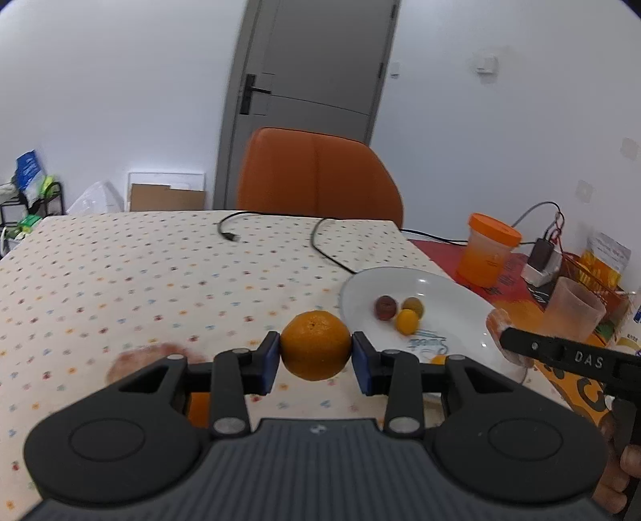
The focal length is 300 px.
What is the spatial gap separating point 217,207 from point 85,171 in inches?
34.38

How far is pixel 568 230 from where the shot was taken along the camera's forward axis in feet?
2.052

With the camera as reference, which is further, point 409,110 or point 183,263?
point 409,110

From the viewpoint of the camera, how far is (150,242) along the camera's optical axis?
1.206 feet

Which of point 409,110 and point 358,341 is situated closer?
point 358,341

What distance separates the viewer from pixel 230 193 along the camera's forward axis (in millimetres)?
1628

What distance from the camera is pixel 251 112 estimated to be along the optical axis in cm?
143.9

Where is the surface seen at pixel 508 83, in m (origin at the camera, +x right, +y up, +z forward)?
(0.677, 0.658, 0.747)

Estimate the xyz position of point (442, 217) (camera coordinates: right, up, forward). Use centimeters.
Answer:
(52.5, 21.2, 117.8)

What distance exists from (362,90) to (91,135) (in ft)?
5.277

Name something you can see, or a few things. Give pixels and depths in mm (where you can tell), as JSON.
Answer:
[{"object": "white plate", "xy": [449, 289], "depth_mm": 348}, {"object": "orange chair", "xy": [319, 176], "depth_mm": 722}, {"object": "black cable", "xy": [314, 241]}]

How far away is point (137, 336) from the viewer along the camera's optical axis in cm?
22.3

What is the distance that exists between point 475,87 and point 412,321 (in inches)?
43.88

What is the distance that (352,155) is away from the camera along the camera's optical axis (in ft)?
2.456

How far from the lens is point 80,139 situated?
116.6cm

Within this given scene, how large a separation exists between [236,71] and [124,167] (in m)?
0.818

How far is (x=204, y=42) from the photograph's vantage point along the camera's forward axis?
1158 millimetres

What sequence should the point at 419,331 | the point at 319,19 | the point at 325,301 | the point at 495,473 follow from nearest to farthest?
the point at 495,473, the point at 419,331, the point at 325,301, the point at 319,19
